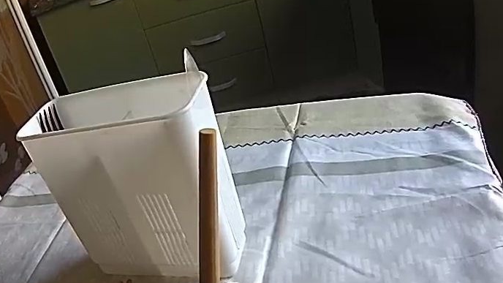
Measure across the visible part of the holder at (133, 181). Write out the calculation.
Physical size ≈ 16.1 cm
Opposite edges: (110, 86), (144, 274)
Size in pixels = √((144 - 110)² + (274 - 86)²) = 191 px
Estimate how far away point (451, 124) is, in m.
0.437
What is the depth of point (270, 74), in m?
1.914
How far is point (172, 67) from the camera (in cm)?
185.3
